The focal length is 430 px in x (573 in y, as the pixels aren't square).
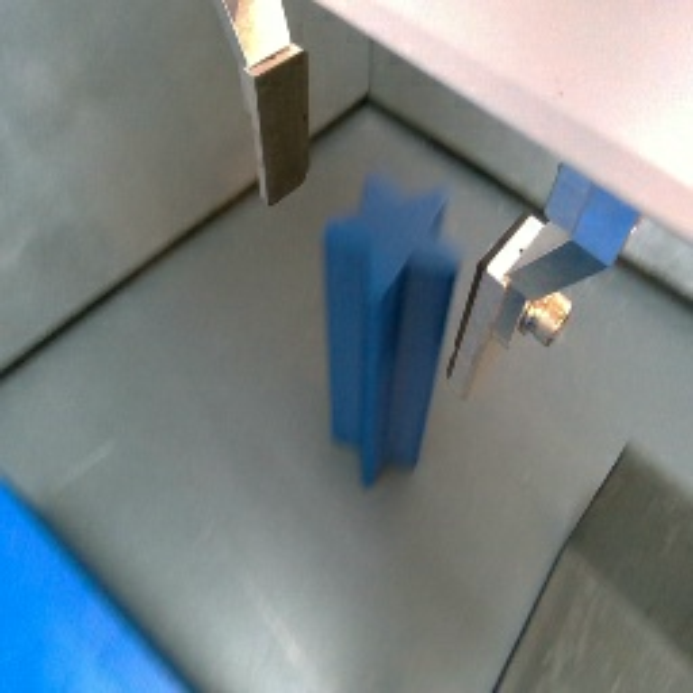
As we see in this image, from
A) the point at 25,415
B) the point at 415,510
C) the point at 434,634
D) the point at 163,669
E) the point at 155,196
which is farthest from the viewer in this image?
the point at 155,196

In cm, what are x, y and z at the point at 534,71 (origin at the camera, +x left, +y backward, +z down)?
(-3.2, -6.7, -3.3)

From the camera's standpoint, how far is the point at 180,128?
267 mm

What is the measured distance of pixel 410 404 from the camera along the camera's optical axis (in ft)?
0.56

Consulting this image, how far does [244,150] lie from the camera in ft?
0.96

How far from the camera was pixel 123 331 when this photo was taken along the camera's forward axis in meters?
0.24

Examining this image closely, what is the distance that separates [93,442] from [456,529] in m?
0.18

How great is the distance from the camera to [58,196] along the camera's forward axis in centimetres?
23.6

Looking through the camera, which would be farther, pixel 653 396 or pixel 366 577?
pixel 653 396

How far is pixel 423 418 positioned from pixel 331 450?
52mm

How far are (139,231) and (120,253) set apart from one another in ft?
0.05

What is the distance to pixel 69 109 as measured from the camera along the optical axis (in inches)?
9.29

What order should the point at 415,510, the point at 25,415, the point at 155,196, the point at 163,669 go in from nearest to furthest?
1. the point at 163,669
2. the point at 415,510
3. the point at 25,415
4. the point at 155,196

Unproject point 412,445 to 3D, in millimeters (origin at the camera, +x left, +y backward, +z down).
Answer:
(-33, -189, 32)

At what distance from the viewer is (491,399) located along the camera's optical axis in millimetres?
220

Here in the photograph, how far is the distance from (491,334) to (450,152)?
0.23 meters

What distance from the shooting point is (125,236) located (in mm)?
256

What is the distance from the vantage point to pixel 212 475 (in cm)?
20.2

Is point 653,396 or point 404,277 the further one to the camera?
point 653,396

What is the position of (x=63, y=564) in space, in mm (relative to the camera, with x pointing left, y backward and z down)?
(88, -135, 52)

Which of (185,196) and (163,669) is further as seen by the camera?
(185,196)

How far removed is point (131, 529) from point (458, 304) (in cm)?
19.3

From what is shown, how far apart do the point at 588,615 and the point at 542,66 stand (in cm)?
16.3
